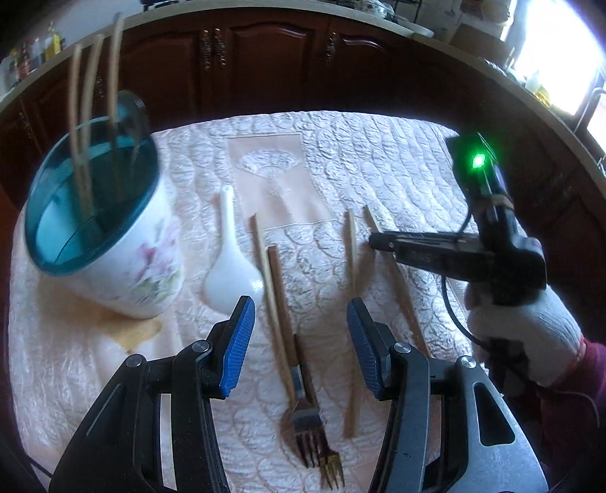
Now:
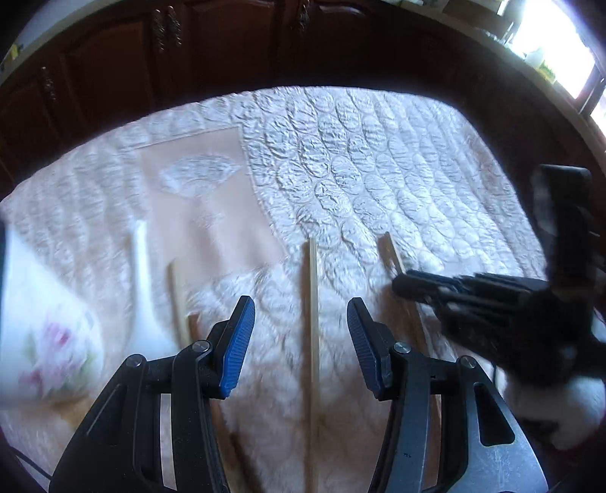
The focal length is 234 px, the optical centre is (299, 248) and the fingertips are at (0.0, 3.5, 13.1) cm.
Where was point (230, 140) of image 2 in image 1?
[293, 143]
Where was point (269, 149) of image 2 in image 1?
[320, 152]
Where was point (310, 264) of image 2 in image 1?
[350, 224]
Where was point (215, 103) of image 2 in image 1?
[282, 116]
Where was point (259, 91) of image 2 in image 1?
[311, 112]
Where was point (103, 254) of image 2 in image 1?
[190, 207]
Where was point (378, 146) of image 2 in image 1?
[393, 156]
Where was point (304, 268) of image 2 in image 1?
[346, 226]
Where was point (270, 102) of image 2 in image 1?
[320, 120]
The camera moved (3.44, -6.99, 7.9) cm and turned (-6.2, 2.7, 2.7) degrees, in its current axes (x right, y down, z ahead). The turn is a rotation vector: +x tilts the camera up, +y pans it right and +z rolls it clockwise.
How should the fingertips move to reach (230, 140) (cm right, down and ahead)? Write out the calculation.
Same point in image 1: (293, 143)
Lens distortion: too large to triangulate
Depth by eye ≈ 18.7 cm
Right of the camera ≈ -6.2 cm
Down from the camera ≈ -9.6 cm
From the fingertips = (right, down, depth) - fingertips = (-6.2, -9.6, 18.7) - (0.0, 3.5, 13.1) = (-6.2, -13.1, 5.6) cm
Would closing now pinch that exact spot? no
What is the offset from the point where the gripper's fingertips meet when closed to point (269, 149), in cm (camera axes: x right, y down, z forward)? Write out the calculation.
Same point in image 1: (320, 152)
Lens distortion: too large to triangulate
Depth by eye ≈ 20.0 cm
Right of the camera ≈ -2.7 cm
Down from the camera ≈ -9.0 cm
From the fingertips = (right, down, depth) - fingertips = (-2.7, -9.0, 20.0) - (0.0, 3.5, 13.1) = (-2.7, -12.5, 6.9) cm
Would closing now pinch that exact spot? no
